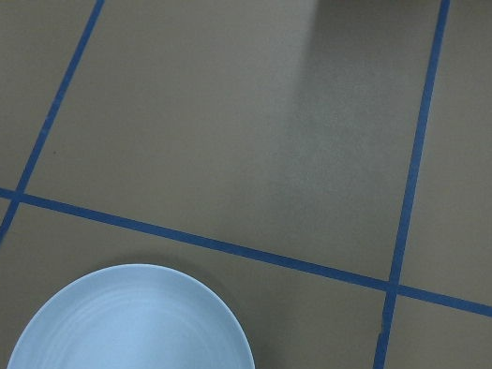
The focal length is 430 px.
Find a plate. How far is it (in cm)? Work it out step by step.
Pixel: (135, 360)
Endpoints: (11, 356), (251, 356)
Size in pixels = 251 - 11 = 240 px
True size: about 22.4 cm
Distance from the camera = focal length * true size / size in pixels = 430 * 22.4 / 240 = 40.1 cm
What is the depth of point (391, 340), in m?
0.417
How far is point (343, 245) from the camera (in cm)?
44.1
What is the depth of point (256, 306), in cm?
42.9
